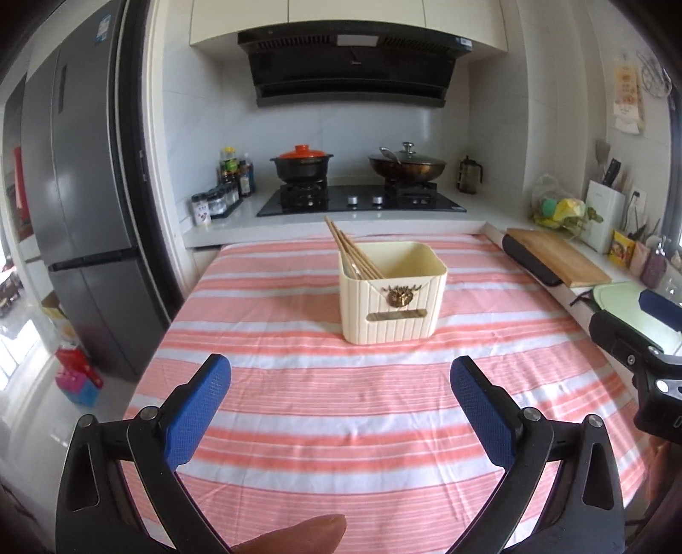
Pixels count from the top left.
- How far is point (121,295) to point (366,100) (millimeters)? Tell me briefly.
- In the real scene, point (121,295) and point (366,100) are separated by 1400 mm, point to point.
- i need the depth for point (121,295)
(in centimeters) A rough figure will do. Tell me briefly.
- Relative to the camera, point (121,295) sits at a depth of 80 cm.
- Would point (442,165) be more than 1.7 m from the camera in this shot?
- Nope.
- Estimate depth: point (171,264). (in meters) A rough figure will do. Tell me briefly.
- The distance from the camera to point (171,264) is 0.74 m.
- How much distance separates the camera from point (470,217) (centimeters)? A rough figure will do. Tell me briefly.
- Point (470,217) is at a depth of 81 cm.
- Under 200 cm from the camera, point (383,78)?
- Yep.
